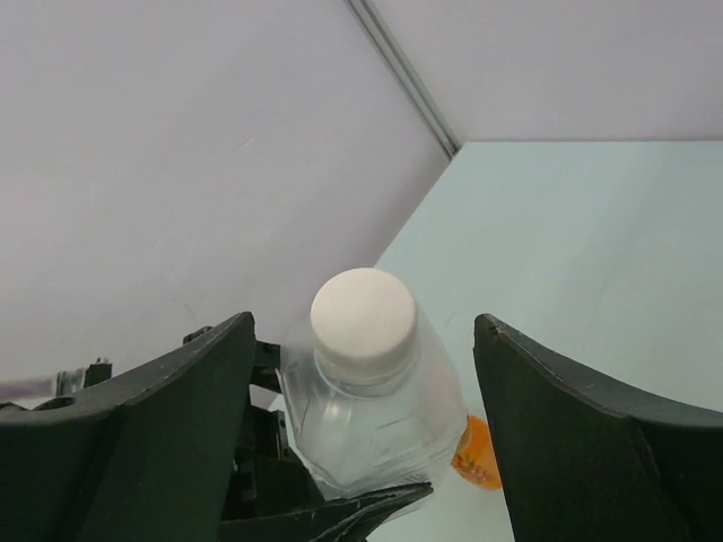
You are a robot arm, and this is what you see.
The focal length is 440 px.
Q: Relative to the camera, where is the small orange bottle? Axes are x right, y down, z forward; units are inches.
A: 4.5, 7.8, 18.1
